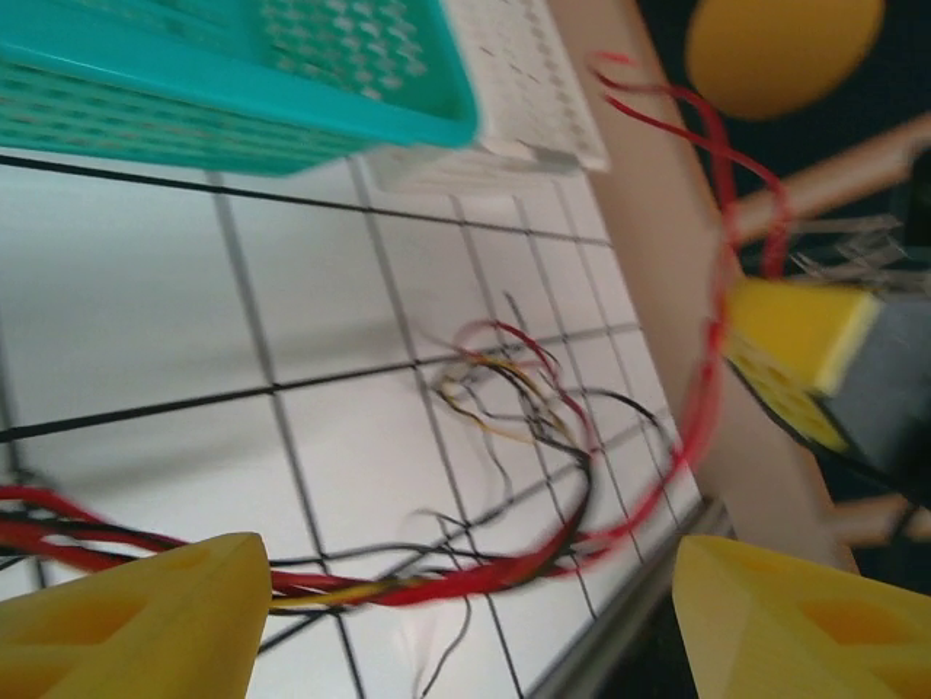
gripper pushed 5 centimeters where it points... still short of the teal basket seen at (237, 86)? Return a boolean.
True

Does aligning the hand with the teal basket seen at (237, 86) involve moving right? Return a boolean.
False

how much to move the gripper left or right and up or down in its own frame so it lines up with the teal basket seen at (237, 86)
Left 6.6 centimeters; up 6.8 centimeters

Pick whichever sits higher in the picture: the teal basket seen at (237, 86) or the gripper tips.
The teal basket seen at (237, 86)

